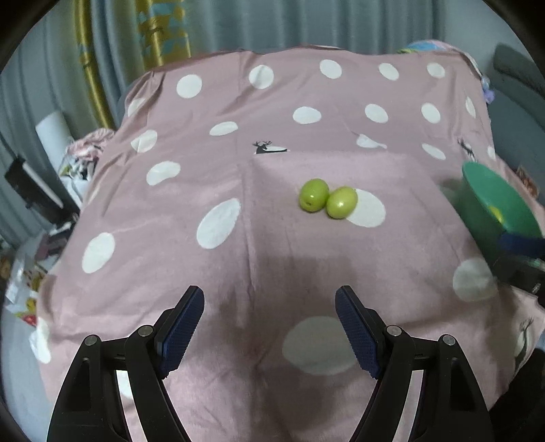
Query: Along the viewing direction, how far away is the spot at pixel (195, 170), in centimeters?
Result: 33.7
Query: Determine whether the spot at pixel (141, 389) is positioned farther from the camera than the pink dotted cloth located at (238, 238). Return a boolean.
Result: false
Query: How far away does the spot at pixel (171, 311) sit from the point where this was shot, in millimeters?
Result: 86
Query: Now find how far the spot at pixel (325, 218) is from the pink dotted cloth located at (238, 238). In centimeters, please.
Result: 11.3
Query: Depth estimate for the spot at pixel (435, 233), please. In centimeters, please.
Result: 20.9
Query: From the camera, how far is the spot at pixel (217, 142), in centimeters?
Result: 40.4
